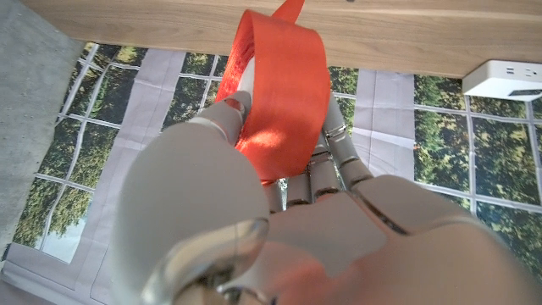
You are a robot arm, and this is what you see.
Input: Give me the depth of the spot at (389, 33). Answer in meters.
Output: about 0.426 meters
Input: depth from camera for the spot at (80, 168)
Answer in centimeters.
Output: about 60.8 centimeters
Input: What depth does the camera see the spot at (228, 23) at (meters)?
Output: about 0.496 meters
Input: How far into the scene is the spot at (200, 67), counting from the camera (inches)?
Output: about 24.7 inches
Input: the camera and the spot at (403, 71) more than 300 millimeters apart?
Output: yes
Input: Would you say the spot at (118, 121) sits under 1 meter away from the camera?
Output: yes
